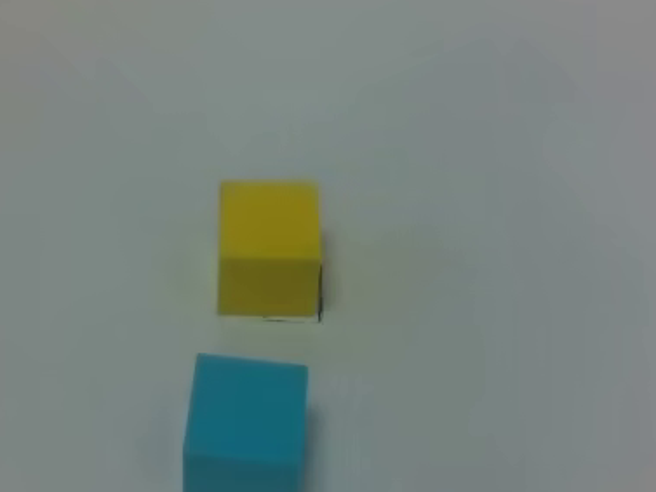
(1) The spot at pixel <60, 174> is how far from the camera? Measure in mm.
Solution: 475 millimetres
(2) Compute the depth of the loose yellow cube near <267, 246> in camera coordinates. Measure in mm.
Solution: 413 millimetres
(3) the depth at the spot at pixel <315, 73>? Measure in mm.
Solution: 541 millimetres
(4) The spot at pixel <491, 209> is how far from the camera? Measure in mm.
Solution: 494 millimetres
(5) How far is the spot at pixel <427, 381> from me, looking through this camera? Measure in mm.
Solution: 426 millimetres
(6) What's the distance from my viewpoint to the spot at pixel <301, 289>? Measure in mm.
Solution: 426 millimetres
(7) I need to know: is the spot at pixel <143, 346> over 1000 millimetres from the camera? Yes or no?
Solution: no
